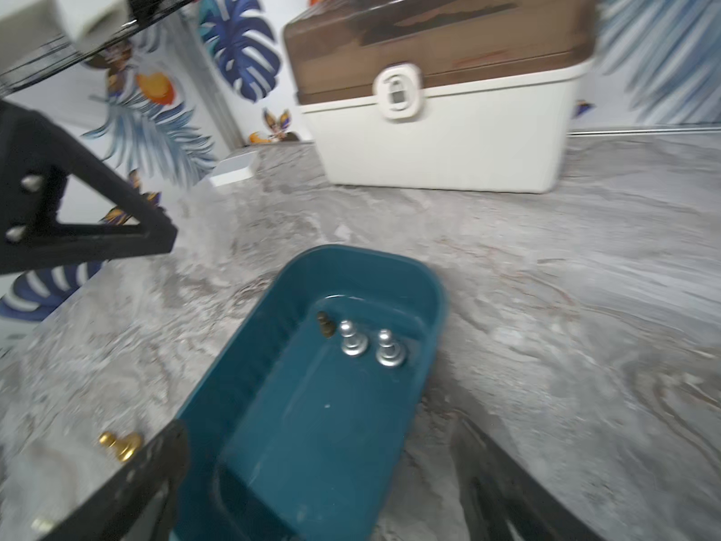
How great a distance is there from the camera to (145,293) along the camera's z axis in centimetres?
44.7

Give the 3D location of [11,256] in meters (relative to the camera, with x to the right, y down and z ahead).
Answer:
(-0.147, -0.005, 0.109)

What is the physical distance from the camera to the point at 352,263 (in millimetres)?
310

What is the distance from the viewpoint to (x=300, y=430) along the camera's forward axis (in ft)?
0.86

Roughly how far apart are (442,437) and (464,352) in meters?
0.07

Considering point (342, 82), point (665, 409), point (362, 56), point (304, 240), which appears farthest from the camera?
point (304, 240)

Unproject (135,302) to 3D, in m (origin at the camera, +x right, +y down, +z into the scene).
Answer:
(-0.359, 0.048, 0.439)

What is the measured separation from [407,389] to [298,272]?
0.15m

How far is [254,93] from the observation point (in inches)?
27.53

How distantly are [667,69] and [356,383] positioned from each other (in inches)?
19.39

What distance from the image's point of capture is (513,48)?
0.956 feet

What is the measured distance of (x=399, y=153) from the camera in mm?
407

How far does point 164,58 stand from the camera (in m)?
0.65

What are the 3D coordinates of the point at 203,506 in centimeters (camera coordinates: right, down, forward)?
(-12.3, 17.3, 22.6)

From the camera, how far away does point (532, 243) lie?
34.0 centimetres

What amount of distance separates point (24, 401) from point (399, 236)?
1.807ft

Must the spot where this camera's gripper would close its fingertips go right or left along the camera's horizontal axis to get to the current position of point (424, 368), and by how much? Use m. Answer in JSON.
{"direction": "right", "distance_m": 0.053}

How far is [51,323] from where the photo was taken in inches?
18.17

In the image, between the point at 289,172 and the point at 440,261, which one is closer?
the point at 440,261

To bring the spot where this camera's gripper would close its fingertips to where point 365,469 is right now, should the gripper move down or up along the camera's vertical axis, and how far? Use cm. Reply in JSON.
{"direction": "down", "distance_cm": 9.2}

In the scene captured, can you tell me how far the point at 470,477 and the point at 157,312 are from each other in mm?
457

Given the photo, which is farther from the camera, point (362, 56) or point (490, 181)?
point (490, 181)

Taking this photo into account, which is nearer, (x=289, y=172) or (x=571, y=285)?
(x=571, y=285)

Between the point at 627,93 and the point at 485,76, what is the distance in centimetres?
24.6

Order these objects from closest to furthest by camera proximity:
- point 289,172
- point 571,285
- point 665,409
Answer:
point 665,409 → point 571,285 → point 289,172

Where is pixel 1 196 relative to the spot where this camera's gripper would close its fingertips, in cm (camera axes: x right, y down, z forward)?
(-12.8, -7.6, 0.5)

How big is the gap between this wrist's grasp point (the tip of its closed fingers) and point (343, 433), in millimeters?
176
